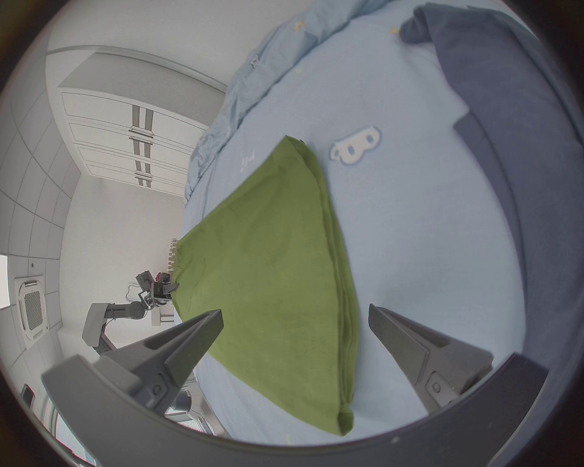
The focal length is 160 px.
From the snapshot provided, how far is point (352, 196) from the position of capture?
0.12 metres

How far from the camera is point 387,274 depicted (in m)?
0.09

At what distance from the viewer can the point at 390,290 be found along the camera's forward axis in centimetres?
8.9

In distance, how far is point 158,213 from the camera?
2.11 meters

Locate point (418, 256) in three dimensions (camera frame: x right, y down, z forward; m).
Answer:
(0.079, 0.014, 0.080)

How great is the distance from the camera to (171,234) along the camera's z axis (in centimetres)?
241.7

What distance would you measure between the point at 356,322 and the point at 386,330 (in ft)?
0.11

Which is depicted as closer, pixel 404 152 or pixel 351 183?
pixel 404 152

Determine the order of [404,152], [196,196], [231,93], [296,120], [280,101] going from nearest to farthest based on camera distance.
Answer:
1. [404,152]
2. [296,120]
3. [280,101]
4. [231,93]
5. [196,196]

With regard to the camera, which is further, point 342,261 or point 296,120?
point 296,120

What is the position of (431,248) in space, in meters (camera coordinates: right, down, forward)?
(0.084, 0.009, 0.076)

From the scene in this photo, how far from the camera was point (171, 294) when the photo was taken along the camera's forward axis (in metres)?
0.42

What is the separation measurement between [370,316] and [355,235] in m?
0.06

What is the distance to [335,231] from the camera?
0.417 ft

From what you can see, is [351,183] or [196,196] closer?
[351,183]

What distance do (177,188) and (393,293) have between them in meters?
2.57

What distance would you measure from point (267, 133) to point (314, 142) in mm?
142

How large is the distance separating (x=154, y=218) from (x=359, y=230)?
10.042 ft

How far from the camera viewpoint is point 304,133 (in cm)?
18.0

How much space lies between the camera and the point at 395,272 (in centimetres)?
8.9

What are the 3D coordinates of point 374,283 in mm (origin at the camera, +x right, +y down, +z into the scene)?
(57, 33, 98)

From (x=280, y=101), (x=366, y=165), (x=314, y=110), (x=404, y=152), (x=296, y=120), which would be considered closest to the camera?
(x=404, y=152)

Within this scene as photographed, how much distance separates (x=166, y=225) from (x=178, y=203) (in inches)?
17.76
